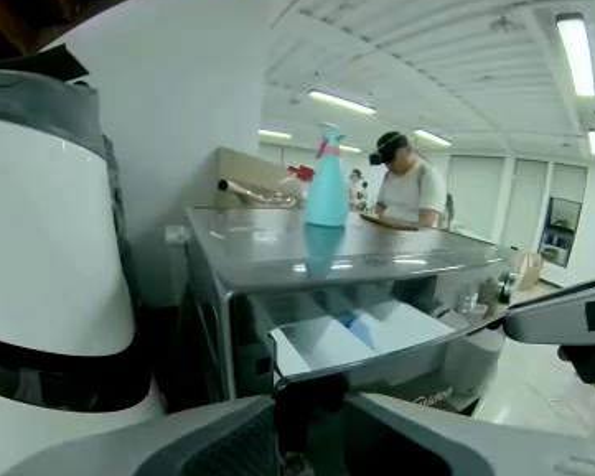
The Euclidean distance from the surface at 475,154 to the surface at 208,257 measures 6218 millimetres.
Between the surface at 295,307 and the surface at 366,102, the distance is 4641 millimetres.
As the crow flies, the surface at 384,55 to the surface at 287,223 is 3144 millimetres.
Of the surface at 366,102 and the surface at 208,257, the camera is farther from the surface at 366,102.
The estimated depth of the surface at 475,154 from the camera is 4641 millimetres.
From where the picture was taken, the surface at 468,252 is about 343 millimetres away.
